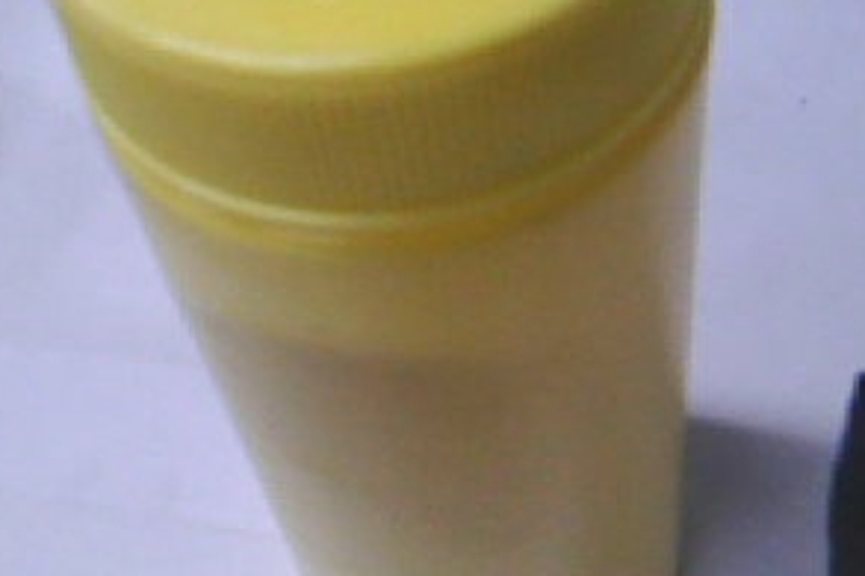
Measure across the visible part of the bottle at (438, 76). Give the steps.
True span: about 5.6 cm
Endpoints: (81, 76), (701, 76)
Span in pixels = 701 - 81 = 620 px
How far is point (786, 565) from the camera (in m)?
0.243
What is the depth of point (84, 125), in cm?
32.3
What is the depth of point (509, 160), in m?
0.122
